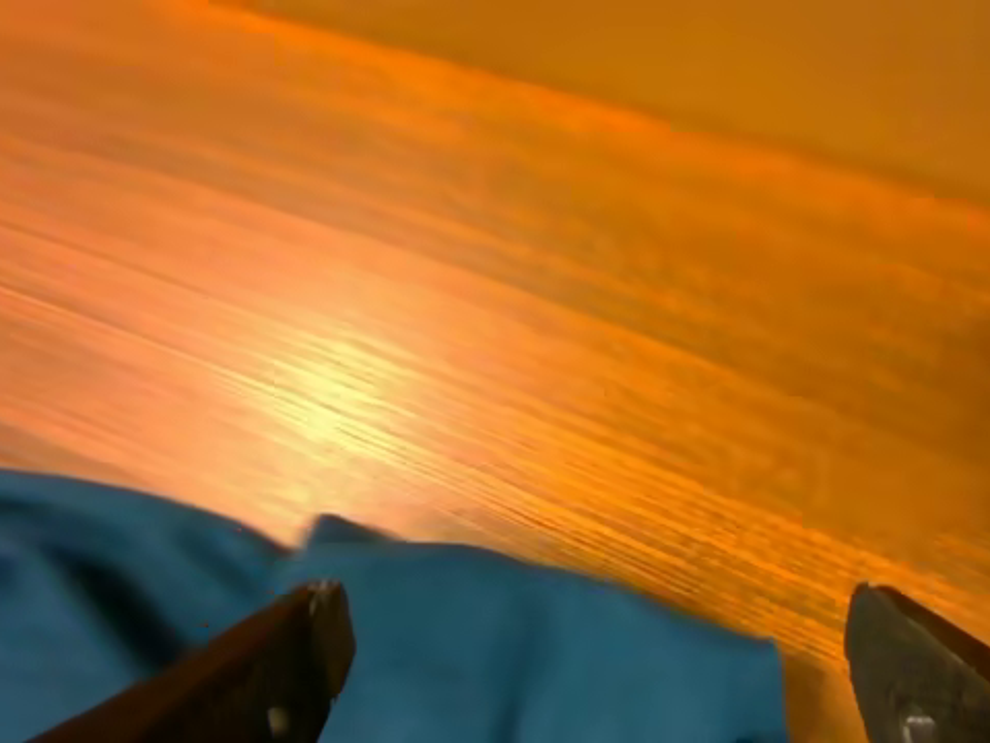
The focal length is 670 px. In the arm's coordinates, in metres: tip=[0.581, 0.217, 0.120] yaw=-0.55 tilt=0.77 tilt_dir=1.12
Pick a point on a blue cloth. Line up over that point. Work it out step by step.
Blue cloth: at (518, 653)
Spot straight below the gripper: (633, 610)
Error right in the image: about -0.037 m
Error up in the image: about -0.014 m
Image right, in the arm's axes = (cos(yaw), sin(yaw)) = (cos(-0.55), sin(-0.55)) = (0.853, -0.523)
Image up, in the arm's axes = (-sin(yaw), cos(yaw)) = (0.523, 0.853)
Move = error right * image right + error up * image up = -0.037 * (0.853, -0.523) + (-0.014) * (0.523, 0.853) = (-0.039, 0.007) m
Target = tip + move = (0.581, 0.217) + (-0.039, 0.007) = (0.542, 0.224) m
Distance to move = sqrt((-0.039)^2 + 0.007^2) = 0.040 m
Lined up before the move (within 0.02 m)? 0.040 >= 0.02, so no
